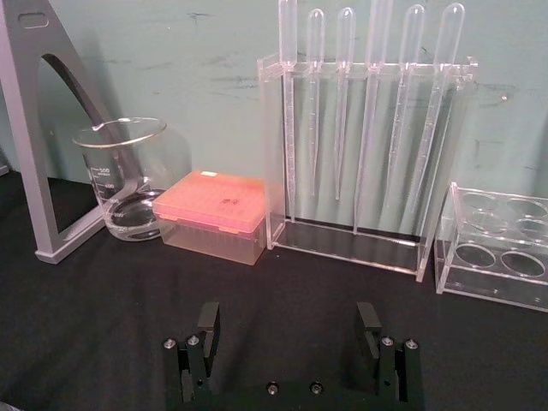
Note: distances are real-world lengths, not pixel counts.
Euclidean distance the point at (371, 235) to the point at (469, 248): 97 mm
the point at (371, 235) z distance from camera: 370 mm
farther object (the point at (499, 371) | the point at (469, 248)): The point at (469, 248)
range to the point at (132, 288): 317 mm
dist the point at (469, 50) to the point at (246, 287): 274 mm
